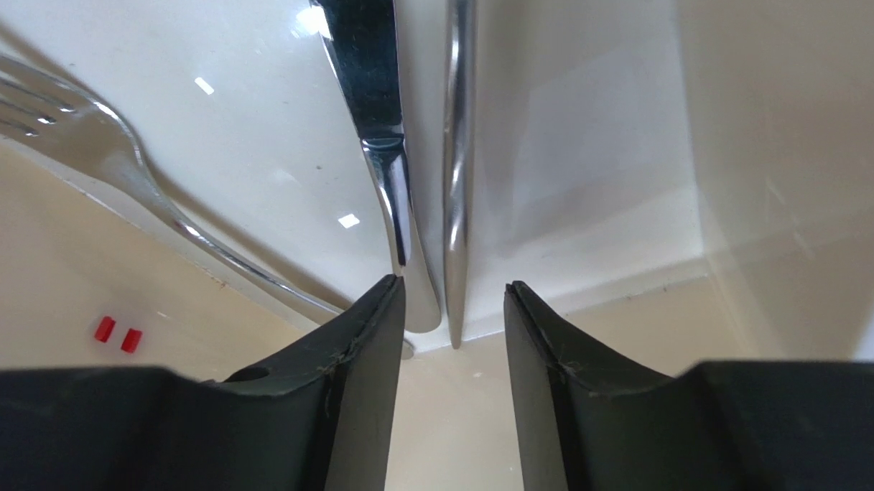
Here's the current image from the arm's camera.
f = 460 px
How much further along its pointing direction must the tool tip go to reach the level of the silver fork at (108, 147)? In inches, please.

0.3

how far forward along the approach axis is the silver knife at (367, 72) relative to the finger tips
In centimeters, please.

1.0

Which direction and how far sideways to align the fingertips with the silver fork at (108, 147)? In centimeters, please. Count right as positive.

-8.6

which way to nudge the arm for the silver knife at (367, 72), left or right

left

